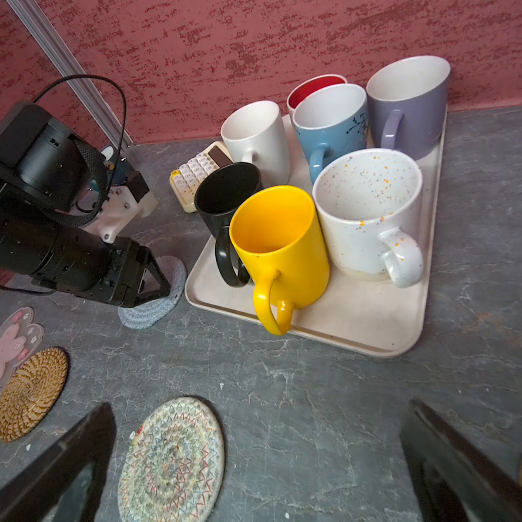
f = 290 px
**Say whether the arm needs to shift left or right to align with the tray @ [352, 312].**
Right.

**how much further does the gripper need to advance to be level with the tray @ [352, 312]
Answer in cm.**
17.2 cm.

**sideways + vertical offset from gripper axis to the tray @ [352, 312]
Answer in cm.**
Right: 10.1 cm, down: 9.2 cm.

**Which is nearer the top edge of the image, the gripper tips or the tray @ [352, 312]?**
The tray @ [352, 312].

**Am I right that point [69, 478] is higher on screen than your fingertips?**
No.

